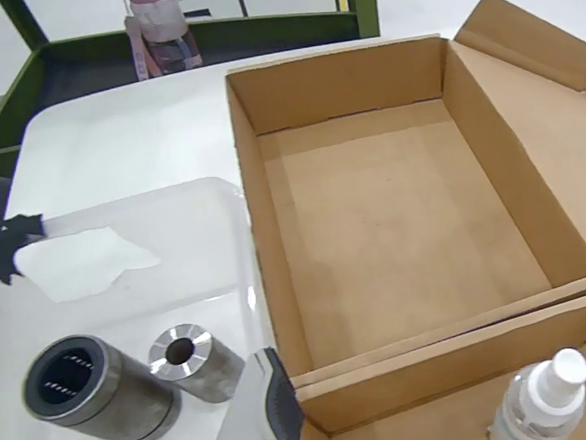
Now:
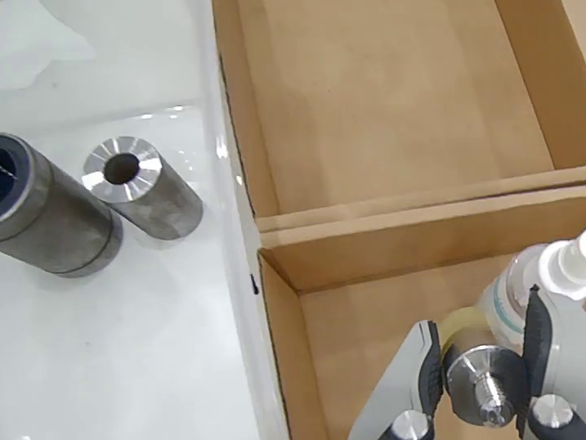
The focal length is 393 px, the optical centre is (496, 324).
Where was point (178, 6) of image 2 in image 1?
[223, 218]
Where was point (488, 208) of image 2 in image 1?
[486, 336]
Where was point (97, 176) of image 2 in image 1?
[161, 361]
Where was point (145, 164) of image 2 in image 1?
[198, 344]
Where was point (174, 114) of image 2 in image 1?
[220, 300]
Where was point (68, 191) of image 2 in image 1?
[135, 374]
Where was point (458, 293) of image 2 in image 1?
[478, 413]
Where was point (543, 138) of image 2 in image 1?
[537, 260]
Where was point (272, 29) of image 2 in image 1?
[302, 217]
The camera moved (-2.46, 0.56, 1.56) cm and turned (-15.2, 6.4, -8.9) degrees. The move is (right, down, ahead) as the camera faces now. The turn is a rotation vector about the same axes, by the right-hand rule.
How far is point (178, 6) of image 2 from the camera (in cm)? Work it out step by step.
Match in image 1: (223, 218)
Lens distortion: too large to triangulate
Estimated depth ≈ 19.1 cm
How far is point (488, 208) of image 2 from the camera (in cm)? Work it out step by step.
Match in image 1: (486, 336)
Lens distortion: small
Corrected for the turn = (486, 336) rotated by (15.2, -6.4, 8.9) degrees = (447, 225)
Parallax in x = 447 − 488 = -41 px
Pixels from centre = 447 − 496 = -49 px
Depth = (focal length × move right − pixels from centre × move ahead) / parallax = (393 × (-2.46) − (-49) × 1.56) / (-41) = (-966.78 − (-76.44)) / (-41) = -890.34 / (-41) = 21.7 cm
